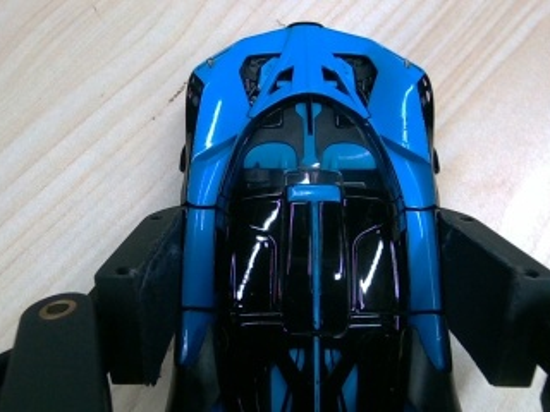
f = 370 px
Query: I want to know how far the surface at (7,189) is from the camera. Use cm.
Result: about 12.9 cm
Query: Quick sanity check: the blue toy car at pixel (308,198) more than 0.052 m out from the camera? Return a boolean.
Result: true
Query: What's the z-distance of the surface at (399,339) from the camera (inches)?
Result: about 2.9 in
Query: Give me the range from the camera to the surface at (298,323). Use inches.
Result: about 2.9 in
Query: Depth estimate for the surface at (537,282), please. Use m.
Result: about 0.063 m
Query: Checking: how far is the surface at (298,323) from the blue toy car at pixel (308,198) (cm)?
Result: about 2.5 cm
